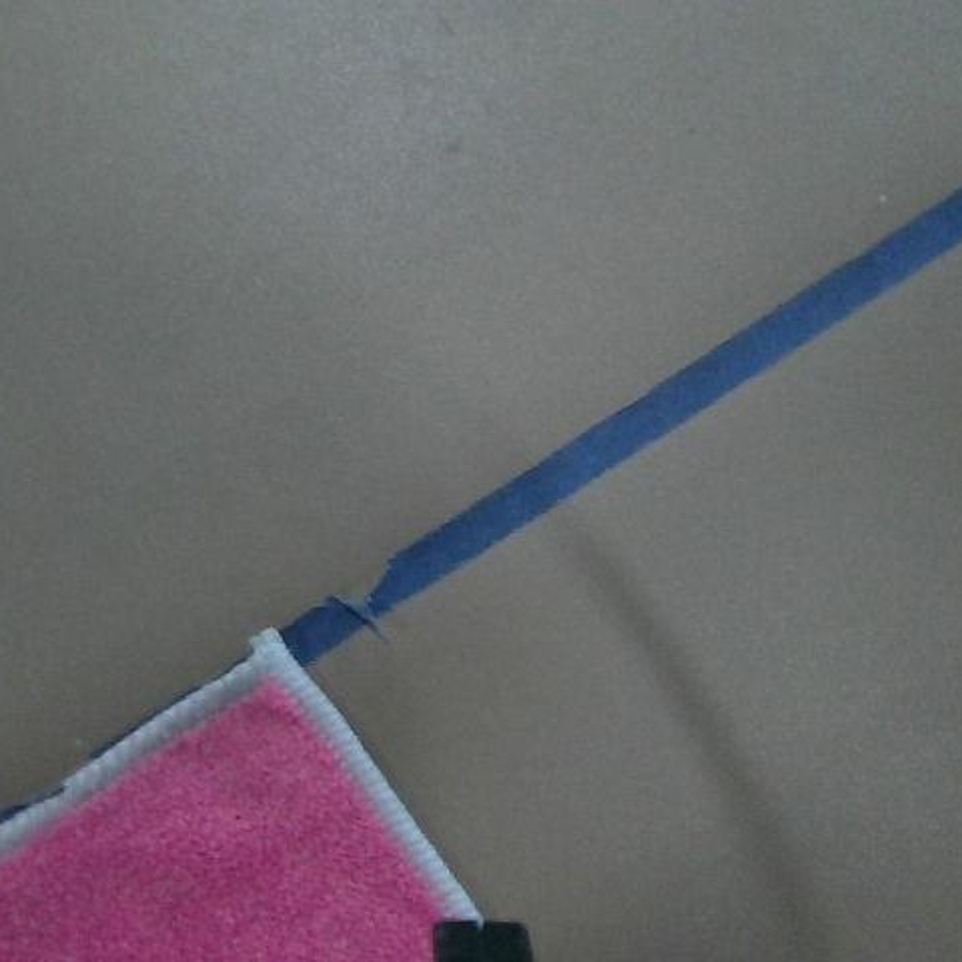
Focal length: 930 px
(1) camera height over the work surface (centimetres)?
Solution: 20.9 cm
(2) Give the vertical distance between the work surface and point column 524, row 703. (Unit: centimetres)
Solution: 0.0 cm
